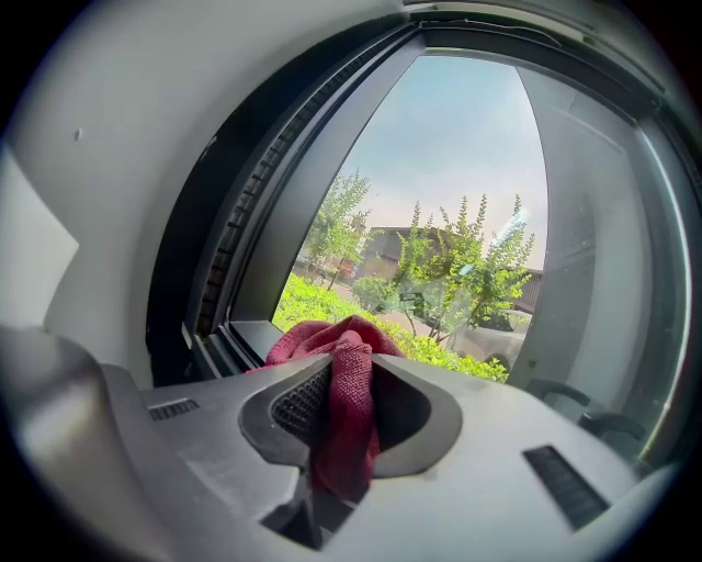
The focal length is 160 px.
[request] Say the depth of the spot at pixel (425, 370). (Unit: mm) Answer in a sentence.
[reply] It's about 75 mm away.
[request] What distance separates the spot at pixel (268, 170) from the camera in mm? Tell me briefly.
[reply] Approximately 115 mm.
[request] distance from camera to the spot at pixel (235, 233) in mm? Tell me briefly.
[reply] Somewhere near 114 mm.
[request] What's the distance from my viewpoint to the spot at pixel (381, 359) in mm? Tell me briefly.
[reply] Approximately 89 mm.
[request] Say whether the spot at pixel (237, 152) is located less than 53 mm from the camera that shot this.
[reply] Nope
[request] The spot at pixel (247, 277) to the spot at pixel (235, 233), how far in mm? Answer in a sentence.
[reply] I get 41 mm.
